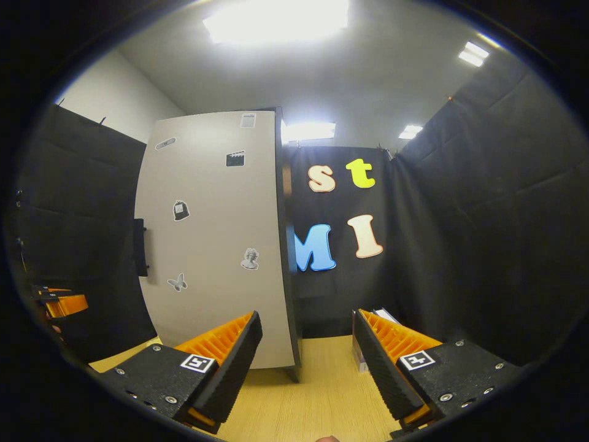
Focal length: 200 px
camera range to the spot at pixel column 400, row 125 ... 91 inches
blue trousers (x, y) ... No blue trousers visible
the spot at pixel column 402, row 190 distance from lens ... 43 inches
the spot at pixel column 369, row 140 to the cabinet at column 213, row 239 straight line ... 127 inches
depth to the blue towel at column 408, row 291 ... No blue towel in this image
